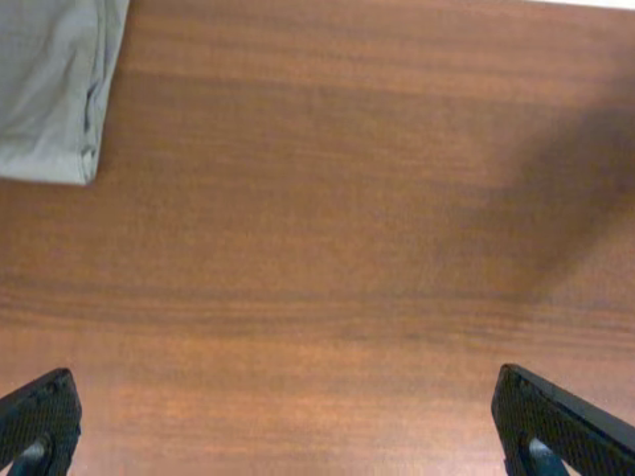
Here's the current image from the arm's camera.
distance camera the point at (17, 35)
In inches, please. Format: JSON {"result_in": 17.0}
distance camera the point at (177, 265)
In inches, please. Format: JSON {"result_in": 16.3}
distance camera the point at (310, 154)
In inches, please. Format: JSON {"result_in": 18.2}
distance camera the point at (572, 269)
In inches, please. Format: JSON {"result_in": 18.4}
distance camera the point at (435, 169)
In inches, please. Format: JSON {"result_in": 18.8}
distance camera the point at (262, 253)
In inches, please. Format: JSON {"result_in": 16.8}
